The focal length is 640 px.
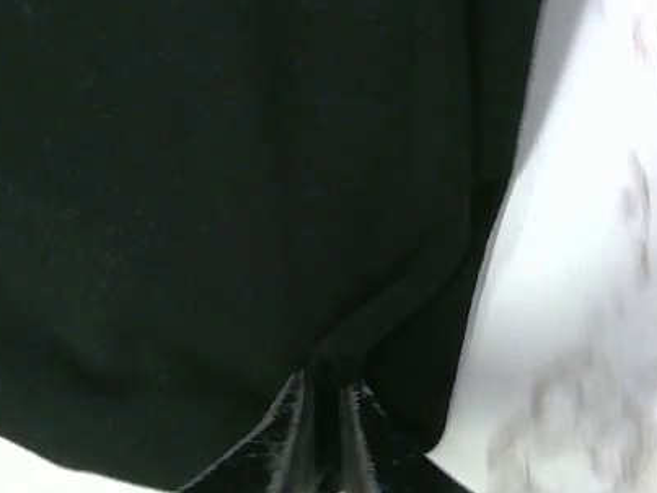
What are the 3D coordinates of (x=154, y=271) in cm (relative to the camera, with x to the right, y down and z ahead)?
(-4.5, 0.7, 16.7)

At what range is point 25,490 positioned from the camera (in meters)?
0.210

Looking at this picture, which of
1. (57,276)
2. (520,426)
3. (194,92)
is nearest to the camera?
(520,426)

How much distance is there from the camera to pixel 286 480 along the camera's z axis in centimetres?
8.6

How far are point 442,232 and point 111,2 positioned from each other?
0.331ft

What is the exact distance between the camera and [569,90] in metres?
0.127

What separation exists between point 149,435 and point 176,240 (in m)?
0.055

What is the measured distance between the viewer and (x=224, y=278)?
0.159 m

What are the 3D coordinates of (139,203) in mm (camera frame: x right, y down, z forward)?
(-49, -11, 167)

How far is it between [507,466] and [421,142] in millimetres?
74

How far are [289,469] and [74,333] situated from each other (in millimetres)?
110

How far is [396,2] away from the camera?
0.459 feet

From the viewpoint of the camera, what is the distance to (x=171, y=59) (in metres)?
0.160

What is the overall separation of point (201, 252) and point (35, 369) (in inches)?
2.73

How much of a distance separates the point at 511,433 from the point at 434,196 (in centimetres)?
5.5

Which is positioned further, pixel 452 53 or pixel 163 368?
pixel 163 368

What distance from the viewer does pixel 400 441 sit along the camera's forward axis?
0.098 metres

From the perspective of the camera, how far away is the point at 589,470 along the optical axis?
0.427 feet

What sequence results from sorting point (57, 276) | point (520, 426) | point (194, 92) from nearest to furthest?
1. point (520, 426)
2. point (194, 92)
3. point (57, 276)

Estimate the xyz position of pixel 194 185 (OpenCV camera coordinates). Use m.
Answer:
(-0.033, -0.015, 0.161)

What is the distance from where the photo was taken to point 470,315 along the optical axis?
0.456 feet

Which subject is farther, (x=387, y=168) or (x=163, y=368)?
(x=163, y=368)
